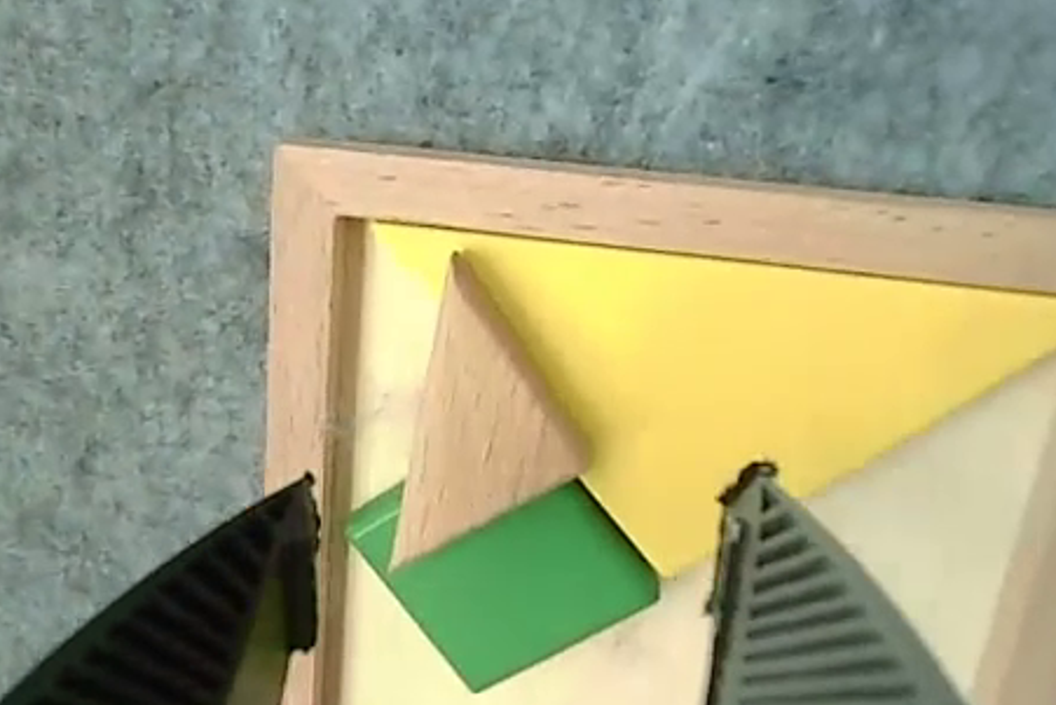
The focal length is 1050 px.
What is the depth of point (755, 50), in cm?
13.8
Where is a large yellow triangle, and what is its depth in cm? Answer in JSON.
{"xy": [776, 359], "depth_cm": 14.2}
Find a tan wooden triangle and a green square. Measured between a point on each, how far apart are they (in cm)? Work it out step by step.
Tan wooden triangle: at (483, 429), depth ≈ 15.3 cm
Green square: at (518, 589), depth ≈ 16.2 cm
Gap in the image plane ≈ 2.6 cm
Depth gap = 16.2 − 15.3 = 0.9 cm
Distance = √(gap in the image plane² + depth gap²) = √(2.6² + 0.9²) = 2.8 cm
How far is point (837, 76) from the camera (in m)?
0.137
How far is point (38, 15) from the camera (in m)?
0.156
